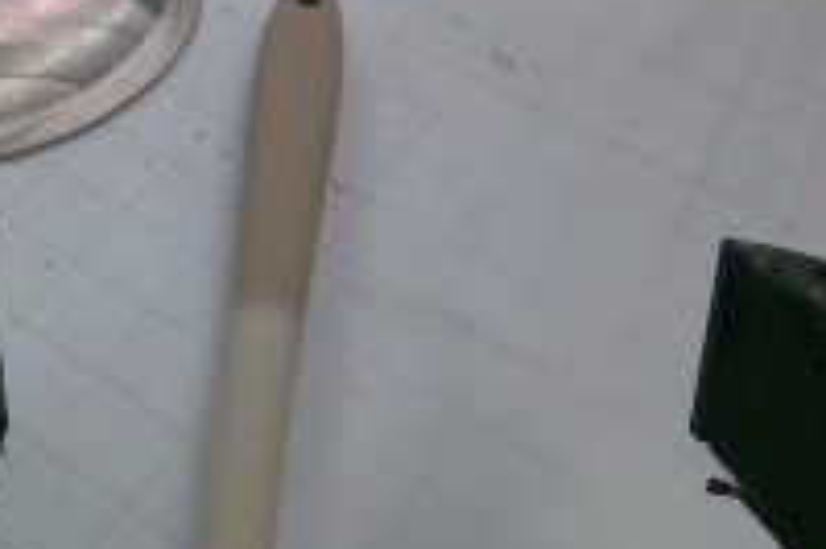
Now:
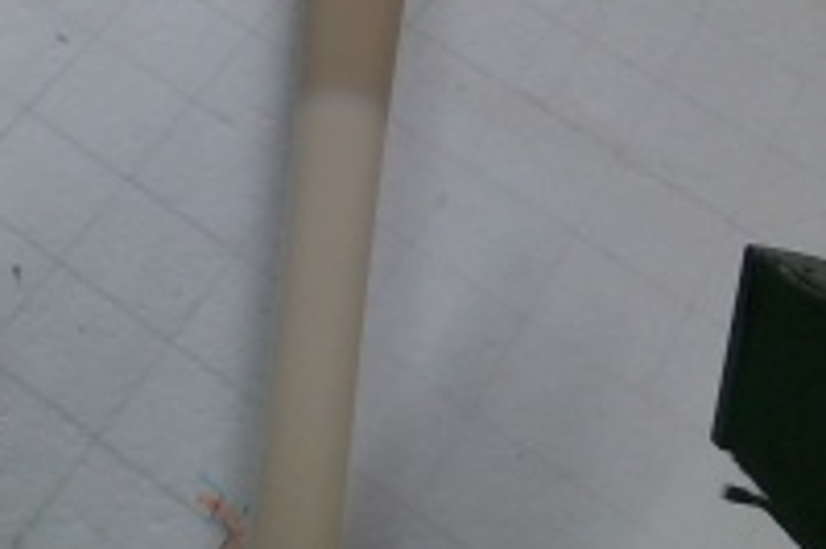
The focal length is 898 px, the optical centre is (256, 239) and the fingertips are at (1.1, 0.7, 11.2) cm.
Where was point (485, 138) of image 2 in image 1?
[389, 336]
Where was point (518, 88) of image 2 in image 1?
[416, 296]
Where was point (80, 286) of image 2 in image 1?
[54, 463]
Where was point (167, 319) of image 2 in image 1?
[124, 489]
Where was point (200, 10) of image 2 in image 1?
[160, 240]
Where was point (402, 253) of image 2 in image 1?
[320, 432]
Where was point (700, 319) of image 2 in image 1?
[573, 483]
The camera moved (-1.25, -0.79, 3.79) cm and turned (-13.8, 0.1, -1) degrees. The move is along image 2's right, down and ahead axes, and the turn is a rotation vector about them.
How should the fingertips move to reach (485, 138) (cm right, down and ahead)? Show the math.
In image 1: (389, 336)
Lens distortion: small
With the camera's turn undone = (389, 336) rotated by (13.8, -0.1, 1) degrees = (388, 121)
Shift in x = 388 - 485 = -97 px
Pixels from centre = 388 - 256 = 132 px
Depth = (focal length * move right - pixels from centre * move ahead) / shift = (898 * (-1.25) - 132 * 3.79) / (-97) = (-1122.5 - 500.28) / (-97) = -1622.78 / (-97) = 16.7 cm
Right of the camera = (x - centre x) * depth / focal length = (485 - 256) * 16.7 / 898 = 4.3 cm
Down from the camera = (y - centre y) * depth / focal length = (138 - 239) * 16.7 / 898 = -1.9 cm
Offset = (right, down, depth) - fingertips = (4.3, -1.9, 16.7) - (1.1, 0.7, 11.2) = (3.2, -2.6, 5.5) cm
Is that point where the fingertips would close? no
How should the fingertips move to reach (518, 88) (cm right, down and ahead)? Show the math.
In image 1: (416, 296)
Lens distortion: small
With the camera's turn undone = (416, 296) rotated by (13.8, -0.1, 1) degrees = (417, 81)
Shift in x = 417 - 518 = -101 px
Pixels from centre = 417 - 256 = 161 px
Depth = (focal length * move right - pixels from centre * move ahead) / shift = (898 * (-1.25) - 161 * 3.79) / (-101) = (-1122.5 - 610.19) / (-101) = -1732.69 / (-101) = 17.2 cm
Right of the camera = (x - centre x) * depth / focal length = (518 - 256) * 17.2 / 898 = 5.0 cm
Down from the camera = (y - centre y) * depth / focal length = (88 - 239) * 17.2 / 898 = -2.9 cm
Offset = (right, down, depth) - fingertips = (5.0, -2.9, 17.2) - (1.1, 0.7, 11.2) = (3.9, -3.6, 6.0) cm
Is that point where the fingertips would close? no
